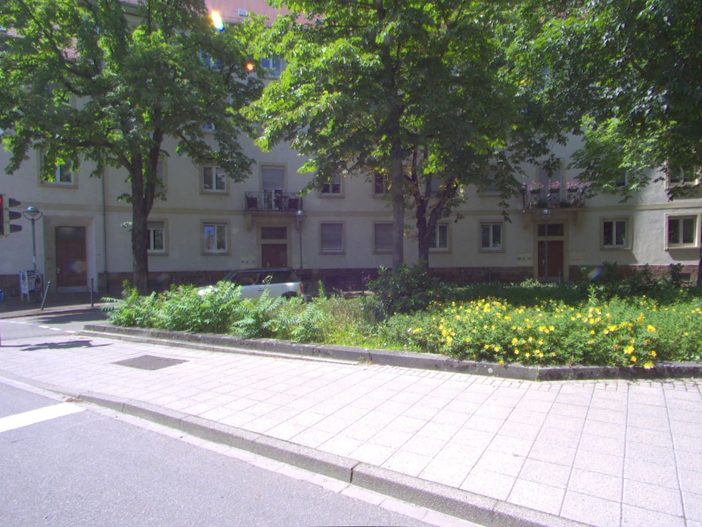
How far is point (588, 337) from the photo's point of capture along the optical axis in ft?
16.0

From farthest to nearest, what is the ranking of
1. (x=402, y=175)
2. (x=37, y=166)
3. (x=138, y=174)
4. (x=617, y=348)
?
(x=37, y=166) > (x=138, y=174) > (x=402, y=175) > (x=617, y=348)

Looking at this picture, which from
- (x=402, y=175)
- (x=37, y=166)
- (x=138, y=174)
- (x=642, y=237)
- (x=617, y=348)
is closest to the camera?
(x=617, y=348)

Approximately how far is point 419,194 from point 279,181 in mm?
7814

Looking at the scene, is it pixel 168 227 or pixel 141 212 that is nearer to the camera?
pixel 141 212

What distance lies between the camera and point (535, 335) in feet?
16.9

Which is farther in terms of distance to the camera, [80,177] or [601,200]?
[601,200]

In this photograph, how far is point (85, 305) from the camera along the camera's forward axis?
1609 cm

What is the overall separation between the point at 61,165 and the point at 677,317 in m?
23.4

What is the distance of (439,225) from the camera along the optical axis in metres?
24.5

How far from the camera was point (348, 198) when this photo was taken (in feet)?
79.1

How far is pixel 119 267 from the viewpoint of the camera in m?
21.1

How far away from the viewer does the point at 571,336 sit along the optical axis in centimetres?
509

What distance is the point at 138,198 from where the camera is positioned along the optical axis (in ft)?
58.9

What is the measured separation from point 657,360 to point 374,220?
1994 centimetres

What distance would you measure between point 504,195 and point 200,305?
1670 cm

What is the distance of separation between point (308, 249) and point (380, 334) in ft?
57.0

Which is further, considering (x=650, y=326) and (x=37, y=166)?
(x=37, y=166)

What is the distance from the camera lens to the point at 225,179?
23.0 meters

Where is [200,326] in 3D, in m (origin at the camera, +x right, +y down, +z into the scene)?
(-2.97, 1.19, 8.53)

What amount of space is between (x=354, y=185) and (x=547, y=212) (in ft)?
33.3

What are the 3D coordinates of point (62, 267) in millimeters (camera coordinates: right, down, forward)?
(-13649, 202, 20635)

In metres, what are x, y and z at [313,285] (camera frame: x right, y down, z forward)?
(-1.81, 1.03, 20.85)
